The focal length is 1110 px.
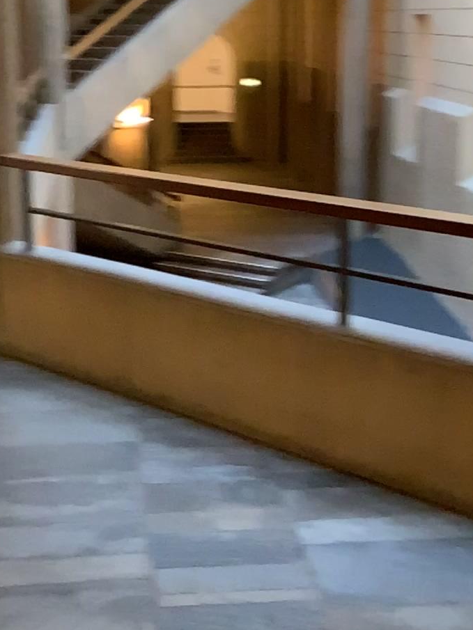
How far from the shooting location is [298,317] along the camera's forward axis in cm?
392

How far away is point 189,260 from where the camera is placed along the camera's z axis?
4.61 m

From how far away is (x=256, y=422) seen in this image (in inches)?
162

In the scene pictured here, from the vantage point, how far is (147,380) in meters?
4.47

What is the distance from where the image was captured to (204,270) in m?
4.51

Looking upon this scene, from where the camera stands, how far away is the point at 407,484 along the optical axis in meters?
3.75

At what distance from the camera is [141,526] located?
3.48m
